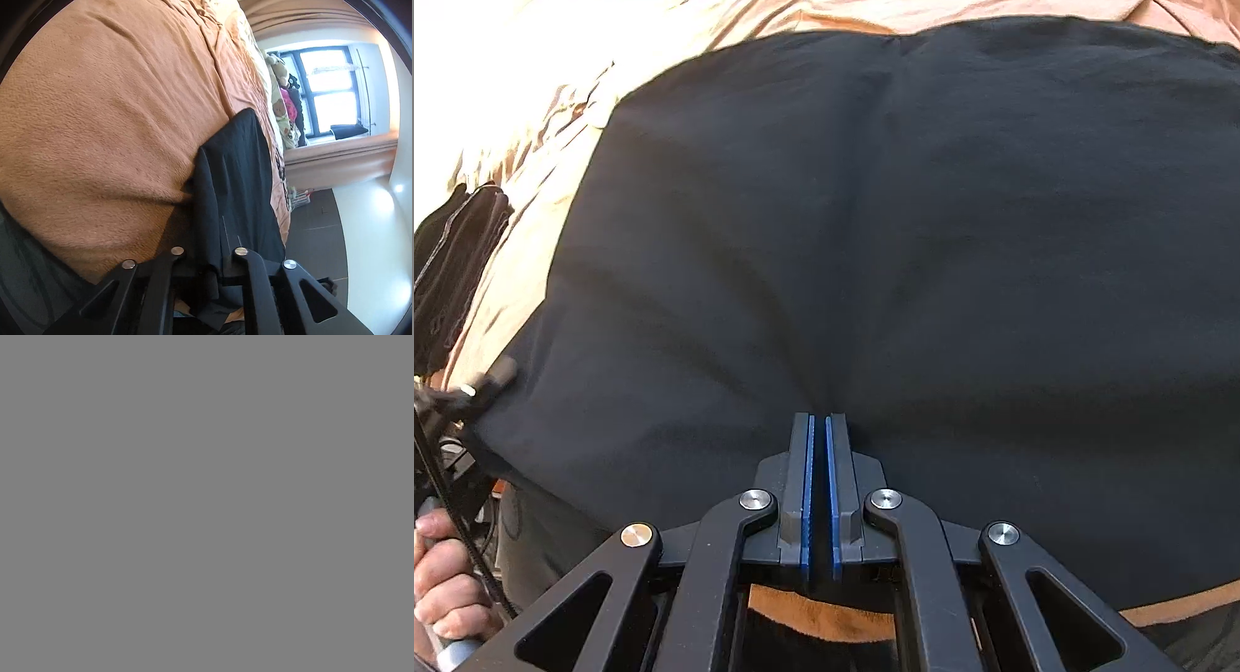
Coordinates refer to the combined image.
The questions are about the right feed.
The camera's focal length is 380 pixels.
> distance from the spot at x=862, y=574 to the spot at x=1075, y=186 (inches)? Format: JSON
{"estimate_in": 5.8}
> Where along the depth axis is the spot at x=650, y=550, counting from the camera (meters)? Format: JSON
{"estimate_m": 0.058}
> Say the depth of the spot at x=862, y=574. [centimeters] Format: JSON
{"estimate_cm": 6.5}
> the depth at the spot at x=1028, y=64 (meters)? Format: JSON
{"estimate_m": 0.144}
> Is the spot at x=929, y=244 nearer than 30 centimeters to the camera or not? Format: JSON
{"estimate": true}
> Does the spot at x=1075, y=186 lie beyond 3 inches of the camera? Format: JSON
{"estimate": true}
